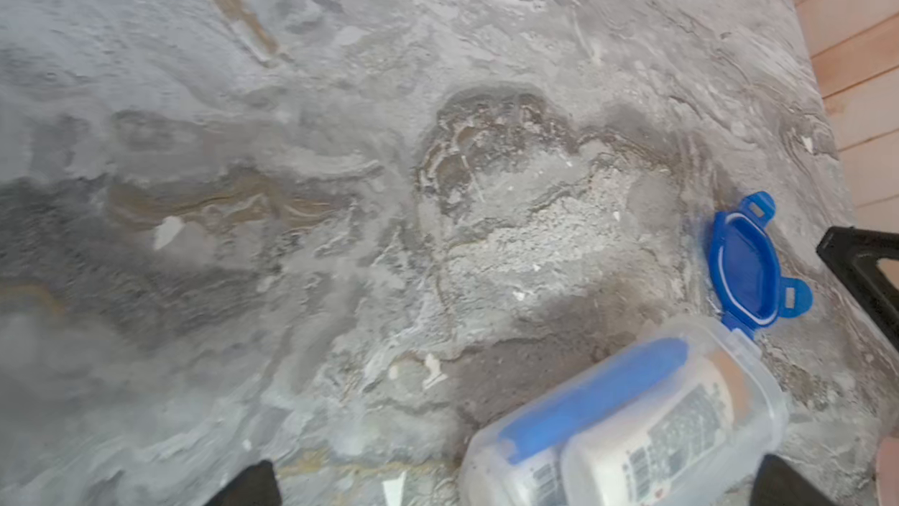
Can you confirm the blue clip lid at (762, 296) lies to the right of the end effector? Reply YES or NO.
YES
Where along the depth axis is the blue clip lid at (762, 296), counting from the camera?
37.0 centimeters
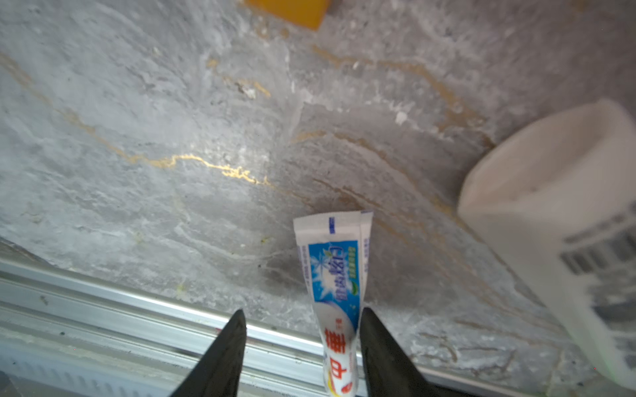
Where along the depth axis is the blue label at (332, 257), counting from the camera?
8.0 centimeters
